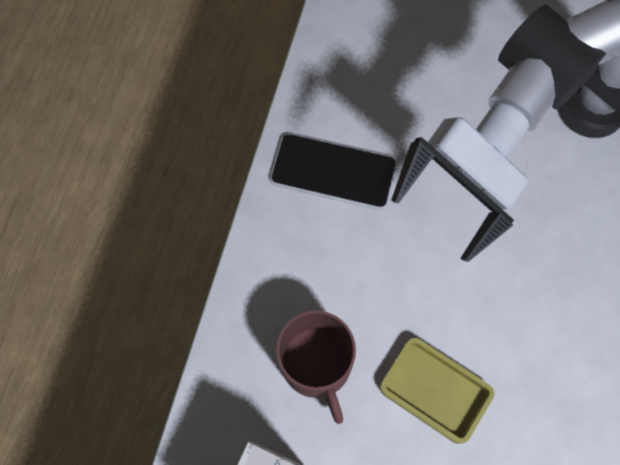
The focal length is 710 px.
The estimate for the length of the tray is 0.116 m.
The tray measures 0.078 m across.
